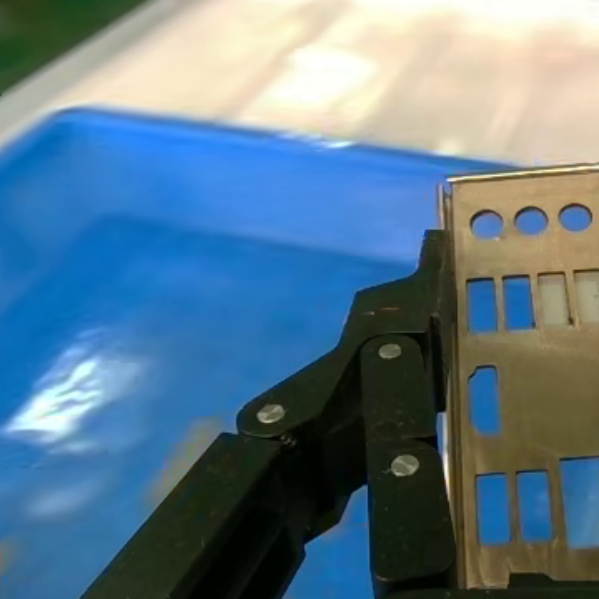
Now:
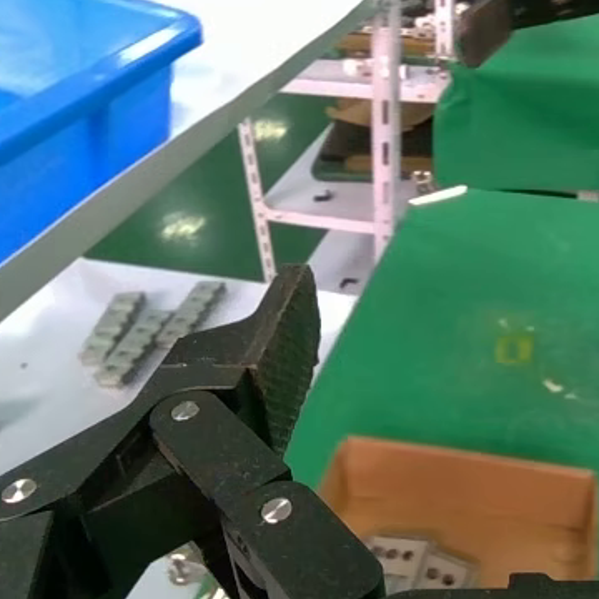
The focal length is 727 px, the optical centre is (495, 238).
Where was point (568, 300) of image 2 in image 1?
out of view
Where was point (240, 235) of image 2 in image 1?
hidden
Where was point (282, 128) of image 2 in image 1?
hidden
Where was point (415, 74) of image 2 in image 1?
out of view
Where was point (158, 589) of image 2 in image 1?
out of view
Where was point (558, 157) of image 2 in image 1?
out of view
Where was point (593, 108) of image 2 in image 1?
out of view
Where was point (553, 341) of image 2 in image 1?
out of view
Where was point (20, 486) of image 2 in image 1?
on the gripper
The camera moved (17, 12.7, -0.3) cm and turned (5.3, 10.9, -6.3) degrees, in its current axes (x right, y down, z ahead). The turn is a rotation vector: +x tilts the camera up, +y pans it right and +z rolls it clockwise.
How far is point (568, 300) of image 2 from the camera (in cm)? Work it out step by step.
Match in image 1: out of view, so can't triangulate
Depth ~ 75.4 cm
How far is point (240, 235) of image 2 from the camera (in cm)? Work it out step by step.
Match in image 1: hidden, so can't triangulate
Depth ~ 236.0 cm
